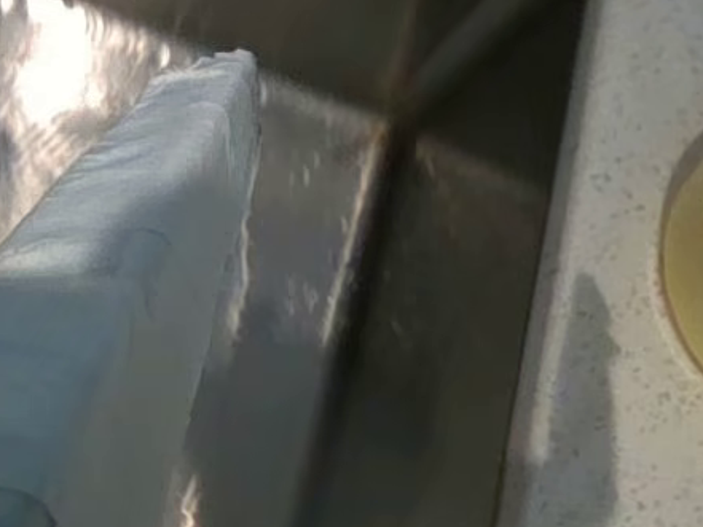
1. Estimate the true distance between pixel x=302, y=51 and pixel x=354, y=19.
5 cm
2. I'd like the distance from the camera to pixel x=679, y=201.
33 cm
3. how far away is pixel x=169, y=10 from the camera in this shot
49 cm
